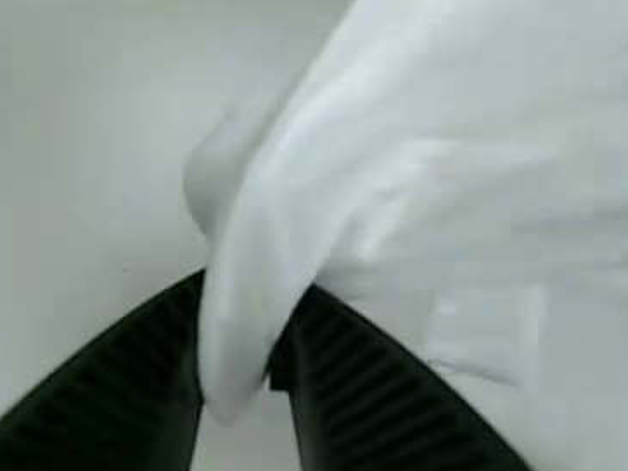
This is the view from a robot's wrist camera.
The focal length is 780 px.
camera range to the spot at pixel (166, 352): 11.2 centimeters
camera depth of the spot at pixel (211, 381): 12.3 centimeters
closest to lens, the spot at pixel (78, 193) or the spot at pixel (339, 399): The spot at pixel (339, 399)
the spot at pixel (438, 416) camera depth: 9.9 centimeters
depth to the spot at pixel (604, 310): 27.8 centimeters
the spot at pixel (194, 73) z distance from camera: 30.4 centimeters
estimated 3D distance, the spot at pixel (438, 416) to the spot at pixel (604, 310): 19.8 centimeters
